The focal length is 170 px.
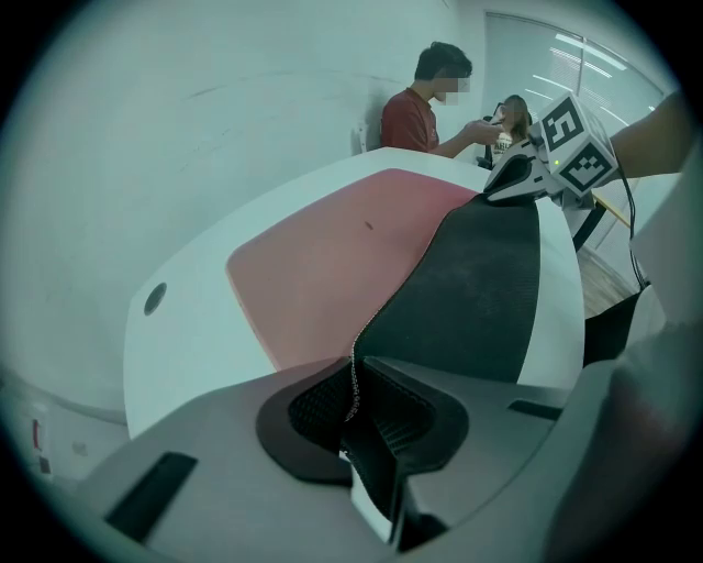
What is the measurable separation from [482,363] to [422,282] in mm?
86

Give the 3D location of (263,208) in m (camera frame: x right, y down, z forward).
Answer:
(-0.182, -0.143, 0.294)

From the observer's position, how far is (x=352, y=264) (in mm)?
171

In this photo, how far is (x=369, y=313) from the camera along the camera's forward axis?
0.136m

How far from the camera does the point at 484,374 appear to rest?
0.099 meters

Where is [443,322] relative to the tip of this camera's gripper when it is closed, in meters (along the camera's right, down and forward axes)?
(0.065, -0.018, 0.013)

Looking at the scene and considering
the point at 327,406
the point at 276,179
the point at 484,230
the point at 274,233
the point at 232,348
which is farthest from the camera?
the point at 276,179

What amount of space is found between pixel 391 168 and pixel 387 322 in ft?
1.220

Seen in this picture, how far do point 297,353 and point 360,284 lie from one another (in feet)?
0.269

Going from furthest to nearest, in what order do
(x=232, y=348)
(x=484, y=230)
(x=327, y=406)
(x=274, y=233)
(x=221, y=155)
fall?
(x=221, y=155)
(x=274, y=233)
(x=484, y=230)
(x=232, y=348)
(x=327, y=406)

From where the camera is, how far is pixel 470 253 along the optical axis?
0.148m

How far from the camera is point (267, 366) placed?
0.389 feet

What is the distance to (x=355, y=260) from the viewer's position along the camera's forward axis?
0.174m

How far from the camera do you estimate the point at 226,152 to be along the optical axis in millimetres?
309

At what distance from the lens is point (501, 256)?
13.9cm

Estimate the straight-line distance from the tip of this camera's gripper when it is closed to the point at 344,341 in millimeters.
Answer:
21

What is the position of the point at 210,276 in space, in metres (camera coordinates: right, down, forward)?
(-0.204, -0.004, 0.193)

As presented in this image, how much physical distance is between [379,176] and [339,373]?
361mm

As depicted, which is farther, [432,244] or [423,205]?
[423,205]

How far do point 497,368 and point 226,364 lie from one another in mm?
234

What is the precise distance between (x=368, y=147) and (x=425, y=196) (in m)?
0.575

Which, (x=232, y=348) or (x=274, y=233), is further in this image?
(x=274, y=233)

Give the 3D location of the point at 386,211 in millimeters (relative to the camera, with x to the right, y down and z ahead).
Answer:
(47, -98, 227)

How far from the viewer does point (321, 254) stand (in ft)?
0.607

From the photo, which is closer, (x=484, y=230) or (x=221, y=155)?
(x=484, y=230)

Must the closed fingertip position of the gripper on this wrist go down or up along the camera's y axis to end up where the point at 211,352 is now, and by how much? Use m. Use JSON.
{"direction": "down", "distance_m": 0.020}

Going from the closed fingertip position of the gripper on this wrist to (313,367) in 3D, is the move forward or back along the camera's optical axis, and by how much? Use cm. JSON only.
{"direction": "back", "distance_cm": 2.3}
